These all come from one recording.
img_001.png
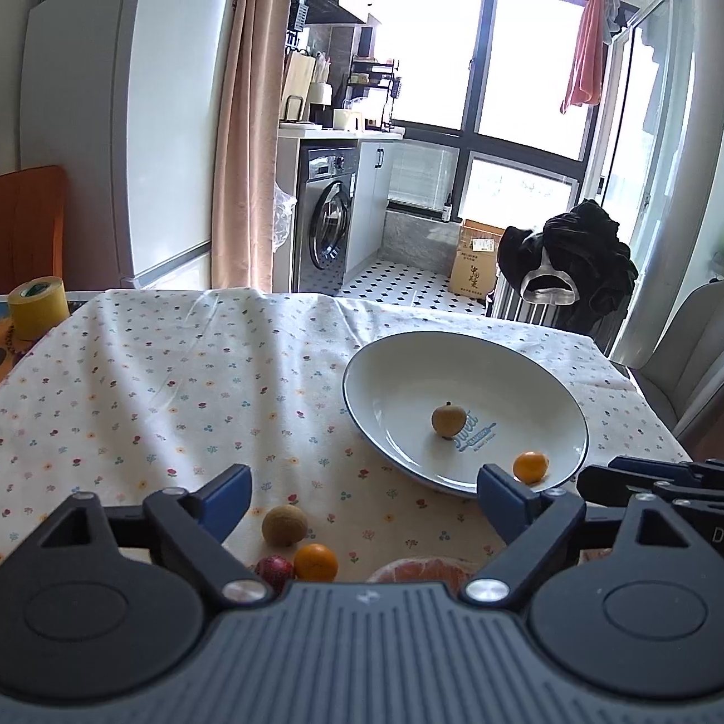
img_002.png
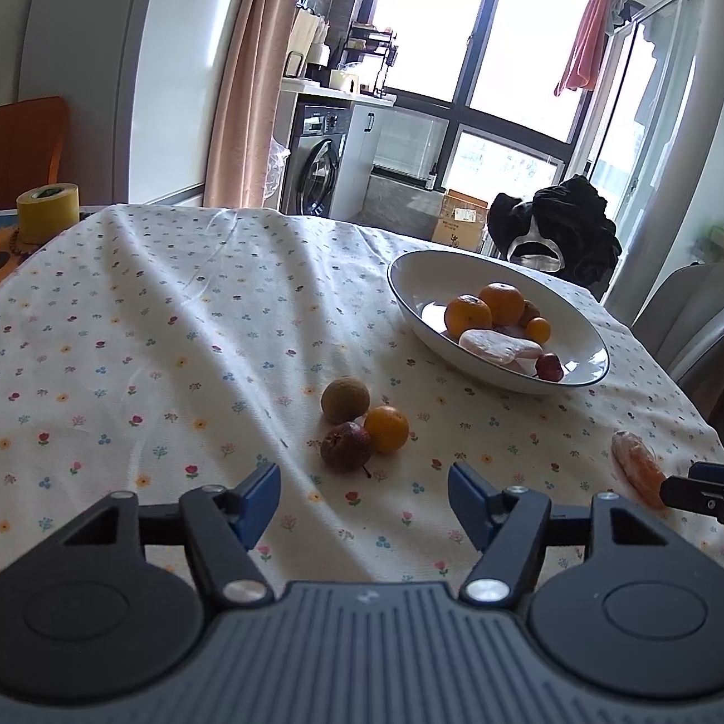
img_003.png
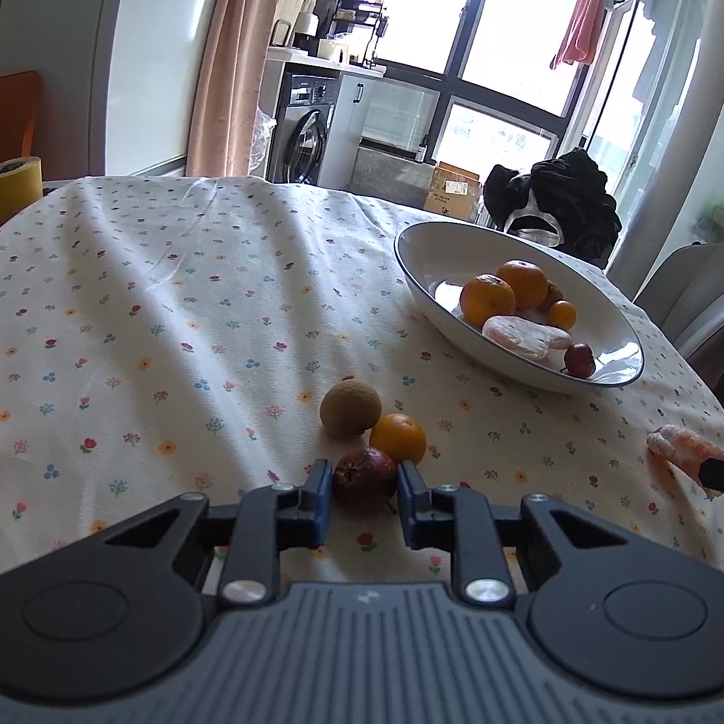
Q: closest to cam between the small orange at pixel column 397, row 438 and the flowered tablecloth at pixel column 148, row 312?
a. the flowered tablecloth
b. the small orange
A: b. the small orange
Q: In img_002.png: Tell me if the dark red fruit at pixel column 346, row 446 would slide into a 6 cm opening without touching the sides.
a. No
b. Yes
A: b. Yes
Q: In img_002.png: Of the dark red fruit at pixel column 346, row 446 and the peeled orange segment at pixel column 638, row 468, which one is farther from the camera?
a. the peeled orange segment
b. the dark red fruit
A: a. the peeled orange segment
